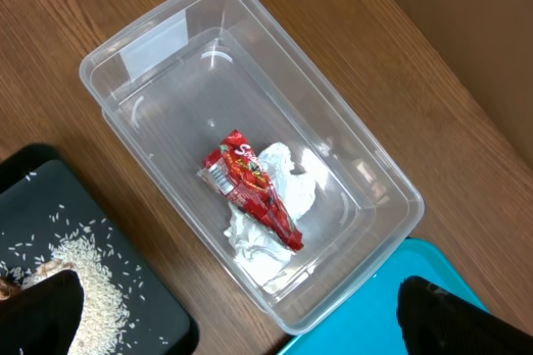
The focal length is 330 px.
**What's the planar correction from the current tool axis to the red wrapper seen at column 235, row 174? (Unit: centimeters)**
0.7 left and 7.8 down

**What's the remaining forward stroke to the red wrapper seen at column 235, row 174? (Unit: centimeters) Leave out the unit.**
23.1

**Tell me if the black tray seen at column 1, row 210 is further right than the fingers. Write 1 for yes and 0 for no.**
0

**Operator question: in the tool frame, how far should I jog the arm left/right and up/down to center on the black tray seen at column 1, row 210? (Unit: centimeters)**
26.3 left and 12.2 down

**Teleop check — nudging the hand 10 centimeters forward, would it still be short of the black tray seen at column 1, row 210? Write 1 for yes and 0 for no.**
1

